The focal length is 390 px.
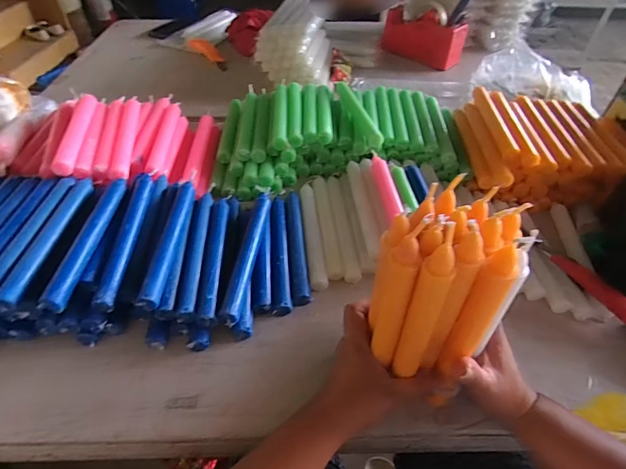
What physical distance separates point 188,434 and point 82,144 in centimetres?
42.6

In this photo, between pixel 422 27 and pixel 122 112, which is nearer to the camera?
pixel 122 112

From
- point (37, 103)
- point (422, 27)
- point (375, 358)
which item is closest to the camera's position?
point (375, 358)

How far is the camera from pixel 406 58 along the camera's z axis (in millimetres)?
1023

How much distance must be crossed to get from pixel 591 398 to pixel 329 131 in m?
0.484

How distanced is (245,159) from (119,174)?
0.590 feet

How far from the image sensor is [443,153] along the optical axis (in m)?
0.638

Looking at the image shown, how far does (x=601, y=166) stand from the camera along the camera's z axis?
0.557m

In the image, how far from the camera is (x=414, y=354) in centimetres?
33.5

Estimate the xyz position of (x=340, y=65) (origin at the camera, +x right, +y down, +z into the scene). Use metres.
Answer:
(0.064, -0.386, 0.897)

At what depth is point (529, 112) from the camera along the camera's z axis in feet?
2.205

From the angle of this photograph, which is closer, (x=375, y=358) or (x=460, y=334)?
(x=460, y=334)

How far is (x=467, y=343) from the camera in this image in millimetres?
320

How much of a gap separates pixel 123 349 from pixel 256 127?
0.402 m

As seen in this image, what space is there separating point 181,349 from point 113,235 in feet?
0.532

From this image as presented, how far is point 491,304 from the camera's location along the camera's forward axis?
0.932ft

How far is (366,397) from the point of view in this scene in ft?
1.154

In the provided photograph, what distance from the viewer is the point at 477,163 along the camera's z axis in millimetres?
611

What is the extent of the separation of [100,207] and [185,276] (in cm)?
15.0

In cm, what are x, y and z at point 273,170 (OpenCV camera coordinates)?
(-6.2, -10.1, 61.6)

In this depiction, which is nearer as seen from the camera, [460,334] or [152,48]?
[460,334]

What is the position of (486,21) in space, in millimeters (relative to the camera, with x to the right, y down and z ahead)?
(456, -561, 1030)

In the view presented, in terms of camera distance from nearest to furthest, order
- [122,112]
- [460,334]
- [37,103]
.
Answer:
1. [460,334]
2. [122,112]
3. [37,103]
